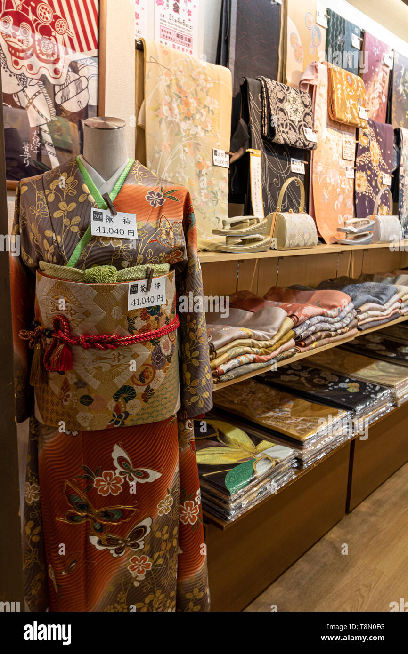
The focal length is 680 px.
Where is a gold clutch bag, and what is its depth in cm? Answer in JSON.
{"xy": [292, 224], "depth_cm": 223.2}
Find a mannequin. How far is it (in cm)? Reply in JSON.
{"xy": [105, 144], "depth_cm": 152.7}
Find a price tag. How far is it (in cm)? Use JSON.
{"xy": [256, 182], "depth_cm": 227.6}
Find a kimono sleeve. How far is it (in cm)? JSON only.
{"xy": [21, 312], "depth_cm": 163.8}
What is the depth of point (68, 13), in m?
1.745
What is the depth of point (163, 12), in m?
2.067
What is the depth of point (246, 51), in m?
2.251
